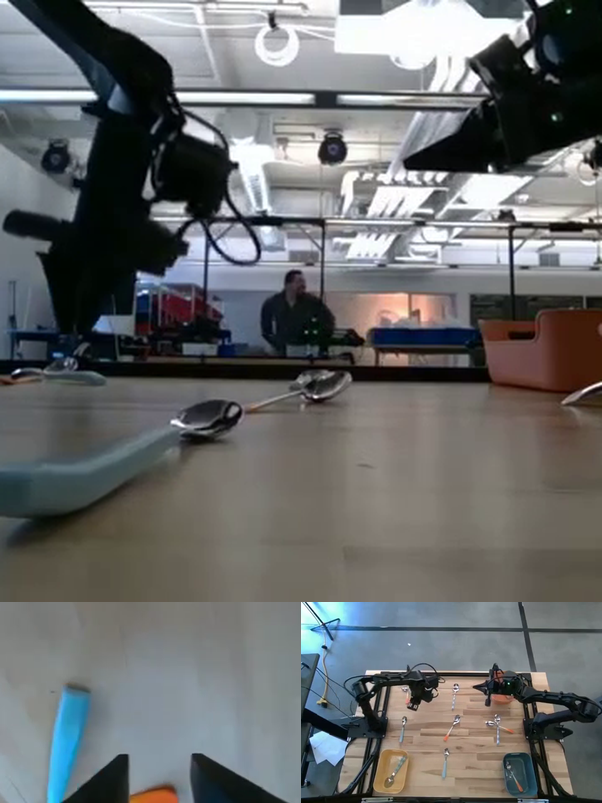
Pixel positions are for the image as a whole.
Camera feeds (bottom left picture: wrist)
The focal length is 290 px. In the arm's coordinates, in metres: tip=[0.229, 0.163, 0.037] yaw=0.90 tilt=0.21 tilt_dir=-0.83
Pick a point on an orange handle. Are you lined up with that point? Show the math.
Orange handle: pixel (152, 799)
Where the gripper would land: (159, 711)
Offset right in the picture: about -0.003 m
Offset up in the picture: about -0.062 m
Picture right, in the arm's axes = (cos(yaw), sin(yaw)) = (cos(0.90), sin(0.90)) = (0.622, 0.783)
Picture up, in the arm's axes = (-sin(yaw), cos(yaw)) = (-0.783, 0.622)
Move = offset right * picture right + offset up * picture up = -0.003 * (0.622, 0.783) + (-0.062) * (-0.783, 0.622) = (0.047, -0.041) m
Target = tip + move = (0.229, 0.163) + (0.047, -0.041) = (0.276, 0.122) m
Distance to move = sqrt(0.047^2 + (-0.041)^2) = 0.062 m
Lined up (within 0.02 m)? 0.062 >= 0.02, so no
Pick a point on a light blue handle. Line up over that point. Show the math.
Light blue handle: pixel (65, 747)
Where the gripper would land: (159, 711)
Offset right in the picture: about -0.048 m
Offset up in the picture: about -0.019 m
Picture right, in the arm's axes = (cos(yaw), sin(yaw)) = (cos(0.90), sin(0.90)) = (0.622, 0.783)
Picture up, in the arm's axes = (-sin(yaw), cos(yaw)) = (-0.783, 0.622)
Move = offset right * picture right + offset up * picture up = -0.048 * (0.622, 0.783) + (-0.019) * (-0.783, 0.622) = (-0.015, -0.049) m
Target = tip + move = (0.229, 0.163) + (-0.015, -0.049) = (0.214, 0.114) m
Distance to move = sqrt((-0.015)^2 + (-0.049)^2) = 0.051 m
Lined up before the move (within 0.02 m)? 0.051 >= 0.02, so no
